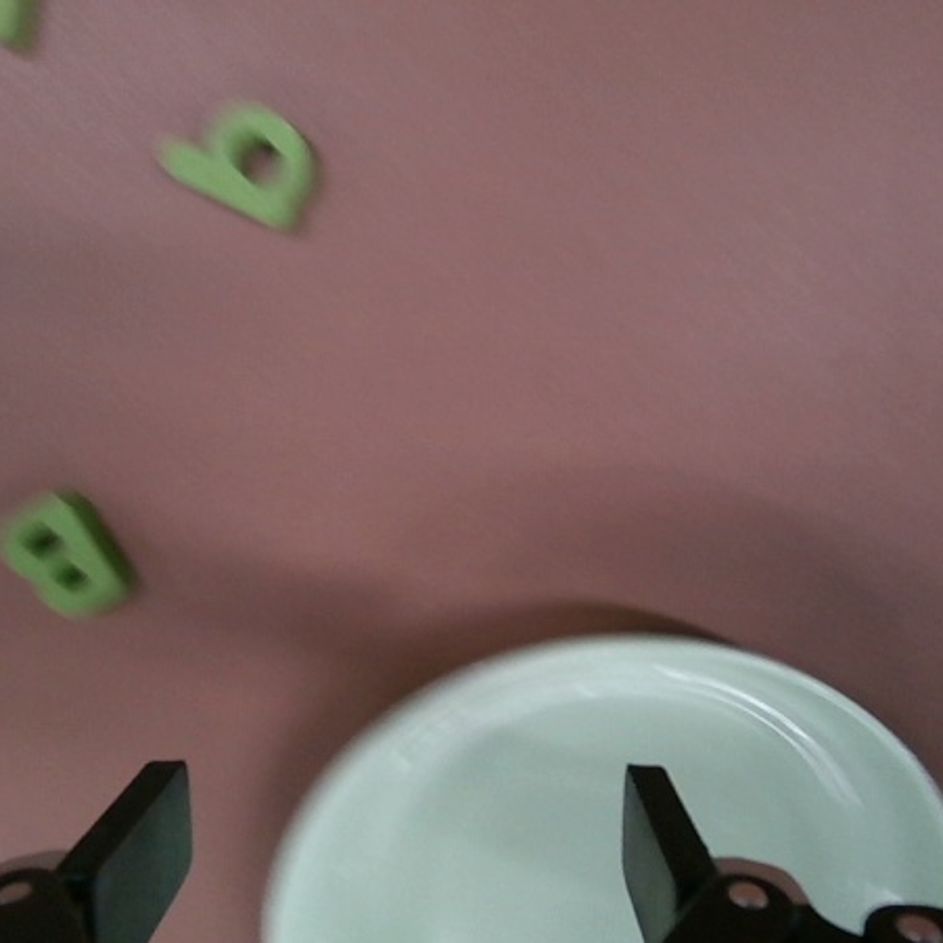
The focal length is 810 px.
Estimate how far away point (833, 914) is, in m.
0.250
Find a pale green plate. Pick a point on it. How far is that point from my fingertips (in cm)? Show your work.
Where the fingertips would meet: pixel (405, 816), depth ≈ 16.4 cm
Pale green plate: pixel (446, 868), depth ≈ 24.8 cm
Ahead = object depth - fingertip depth = 24.8 - 16.4 = 8.4 cm
Right of the fingertips ≈ 0.7 cm
Down from the fingertips ≈ 4.8 cm
Distance = √(ahead² + right² + down²) = √(8.4² + 0.7² + 4.8²) = 9.7 cm
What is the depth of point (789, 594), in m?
0.231
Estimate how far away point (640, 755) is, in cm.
23.8
